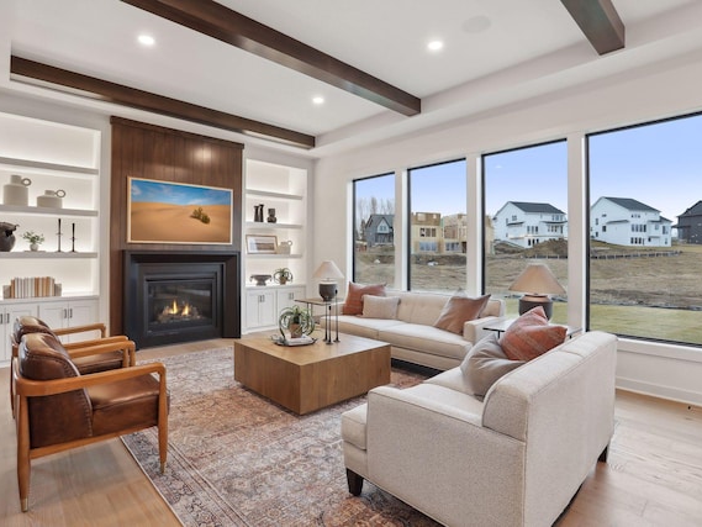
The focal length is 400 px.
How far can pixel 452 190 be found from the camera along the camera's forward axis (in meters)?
5.59

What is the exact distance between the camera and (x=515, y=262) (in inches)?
194

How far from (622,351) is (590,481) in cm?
208

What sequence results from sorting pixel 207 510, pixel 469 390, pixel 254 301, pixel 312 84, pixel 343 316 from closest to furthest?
pixel 207 510 < pixel 469 390 < pixel 312 84 < pixel 343 316 < pixel 254 301

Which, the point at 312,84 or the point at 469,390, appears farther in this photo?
the point at 312,84

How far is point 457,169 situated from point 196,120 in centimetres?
361

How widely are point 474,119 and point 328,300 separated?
3051 mm

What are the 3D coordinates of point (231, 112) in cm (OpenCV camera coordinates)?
(-169, -213, 555)

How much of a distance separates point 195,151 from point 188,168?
0.30m

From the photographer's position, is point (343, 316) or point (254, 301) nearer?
point (343, 316)

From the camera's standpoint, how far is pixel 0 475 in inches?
90.0

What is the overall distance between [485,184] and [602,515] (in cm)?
393

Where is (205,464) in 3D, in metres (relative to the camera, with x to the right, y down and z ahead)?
(-0.91, 1.25, 2.44)

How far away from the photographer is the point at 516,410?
1.46 metres

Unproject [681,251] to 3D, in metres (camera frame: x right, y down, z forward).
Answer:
(3.09, -0.12, 3.79)

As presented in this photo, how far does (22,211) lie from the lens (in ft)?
14.8

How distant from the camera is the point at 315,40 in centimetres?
365

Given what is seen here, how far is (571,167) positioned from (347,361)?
10.4ft

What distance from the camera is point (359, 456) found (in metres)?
2.06

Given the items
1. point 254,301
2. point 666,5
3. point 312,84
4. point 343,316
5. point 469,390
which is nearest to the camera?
point 469,390

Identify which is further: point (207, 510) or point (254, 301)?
point (254, 301)

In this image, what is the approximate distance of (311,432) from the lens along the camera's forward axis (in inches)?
114

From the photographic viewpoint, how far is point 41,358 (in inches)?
77.3
